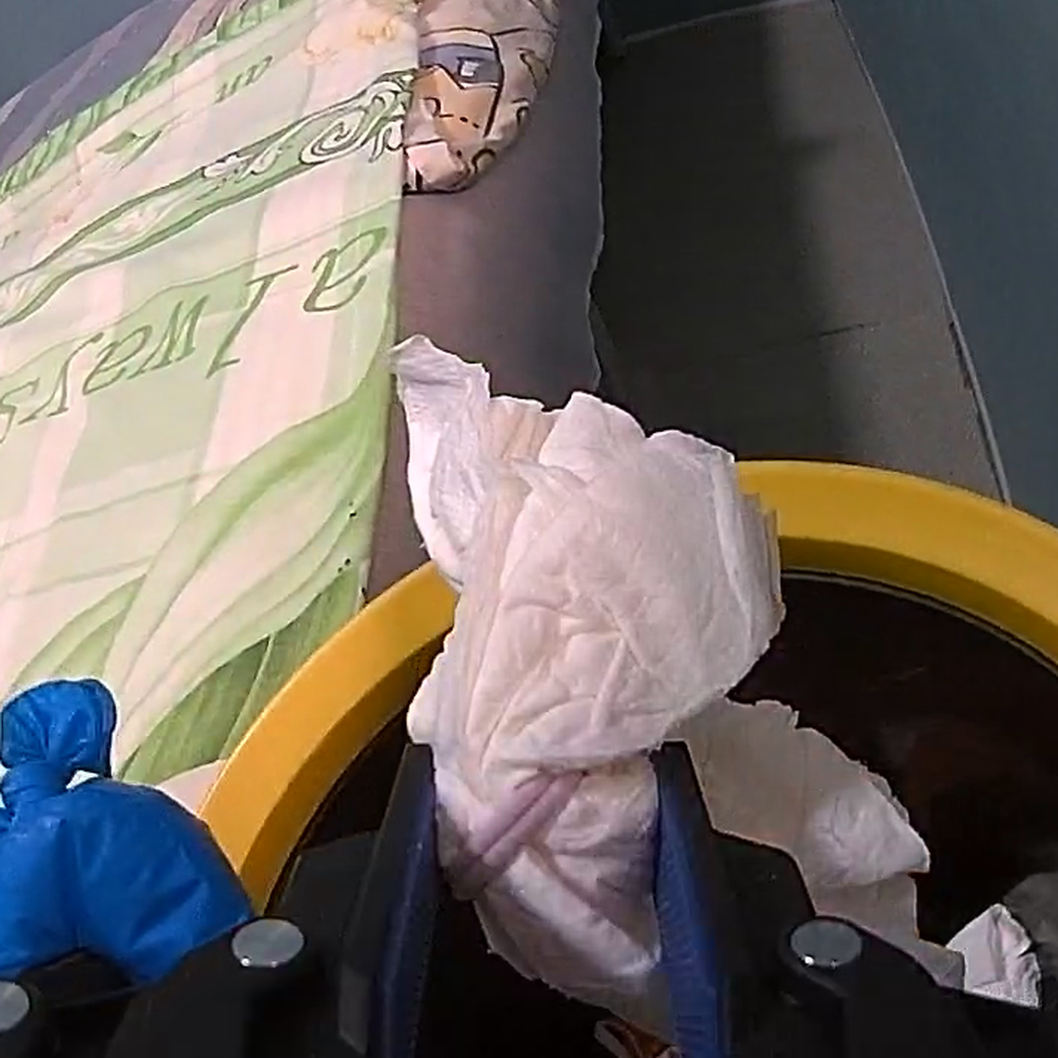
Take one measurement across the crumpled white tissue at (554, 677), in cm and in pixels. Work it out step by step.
Actual span ≈ 5.2 cm
Edges: (409, 719), (784, 612)
Apparent span = sqrt((784 - 409)^2 + (719 - 612)^2) = 390 px
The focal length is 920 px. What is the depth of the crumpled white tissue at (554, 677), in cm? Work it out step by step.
Distance from the camera = focal length * actual span / apparent span = 920 * 5.2 / 390 = 12.3 cm
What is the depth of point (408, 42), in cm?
62.7
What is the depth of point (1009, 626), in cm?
18.7
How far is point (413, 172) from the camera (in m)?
0.511
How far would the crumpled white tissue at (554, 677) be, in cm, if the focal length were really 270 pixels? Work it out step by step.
Distance from the camera = focal length * actual span / apparent span = 270 * 5.2 / 390 = 3.6 cm
